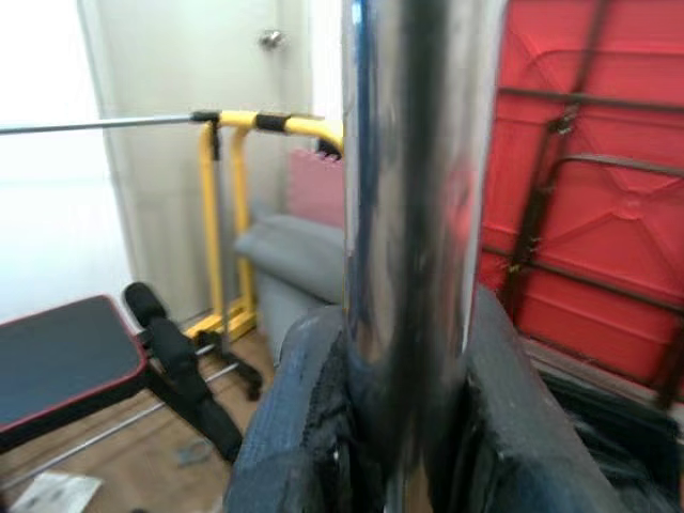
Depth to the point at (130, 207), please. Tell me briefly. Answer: The point at (130, 207) appears at a camera distance of 115.8 cm.
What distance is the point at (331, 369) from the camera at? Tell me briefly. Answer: Measured from the camera, the point at (331, 369) is 6.7 cm away.
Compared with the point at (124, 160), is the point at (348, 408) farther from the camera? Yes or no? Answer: no
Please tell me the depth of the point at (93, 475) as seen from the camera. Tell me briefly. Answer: The range from the camera to the point at (93, 475) is 101.6 cm.
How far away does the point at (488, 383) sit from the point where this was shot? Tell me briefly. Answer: Measured from the camera, the point at (488, 383) is 6.5 cm away.
